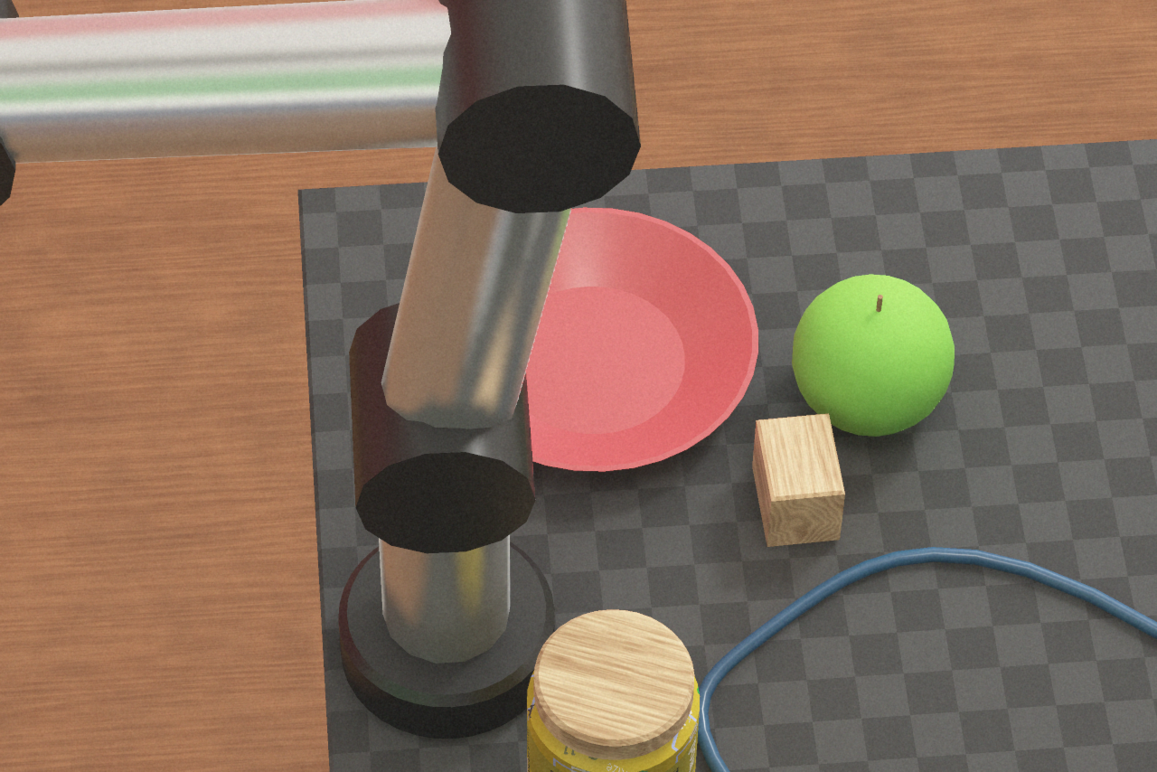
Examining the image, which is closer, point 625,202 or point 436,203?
point 436,203

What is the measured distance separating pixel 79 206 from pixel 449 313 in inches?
61.96

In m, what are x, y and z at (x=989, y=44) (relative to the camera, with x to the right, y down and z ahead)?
(0.336, -0.279, 3.157)

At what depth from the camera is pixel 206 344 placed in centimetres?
296.7

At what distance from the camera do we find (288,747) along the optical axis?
9.040 ft

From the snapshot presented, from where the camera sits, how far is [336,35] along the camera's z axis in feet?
4.704

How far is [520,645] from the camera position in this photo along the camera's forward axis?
172.0cm

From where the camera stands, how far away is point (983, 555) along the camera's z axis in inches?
70.27

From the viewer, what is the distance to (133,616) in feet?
9.249

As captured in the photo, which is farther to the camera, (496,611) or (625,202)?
(625,202)

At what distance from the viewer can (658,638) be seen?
1.633 metres

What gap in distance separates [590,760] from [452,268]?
242 millimetres

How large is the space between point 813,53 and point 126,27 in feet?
5.664

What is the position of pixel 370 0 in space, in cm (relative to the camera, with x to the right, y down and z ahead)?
(-7.8, -14.5, 144.8)

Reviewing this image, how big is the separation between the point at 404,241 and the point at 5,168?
428 mm

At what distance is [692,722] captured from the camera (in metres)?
1.630

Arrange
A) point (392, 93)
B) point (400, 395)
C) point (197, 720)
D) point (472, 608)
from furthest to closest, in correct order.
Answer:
point (197, 720) > point (472, 608) > point (400, 395) > point (392, 93)
